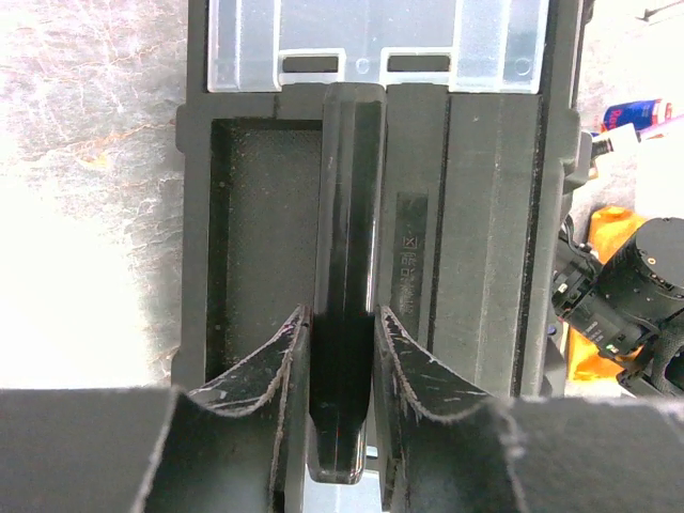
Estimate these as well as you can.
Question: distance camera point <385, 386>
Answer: 99 mm

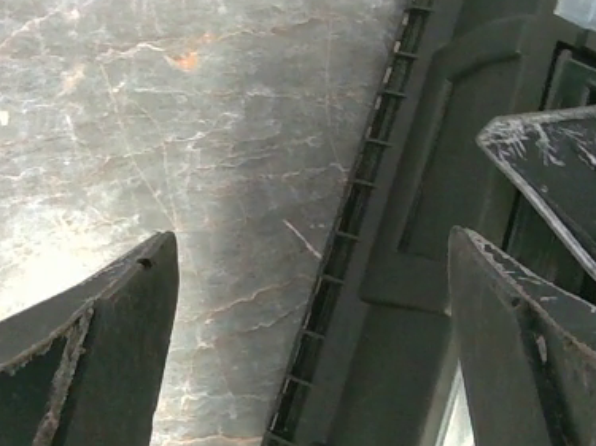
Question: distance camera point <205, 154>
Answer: 439 mm

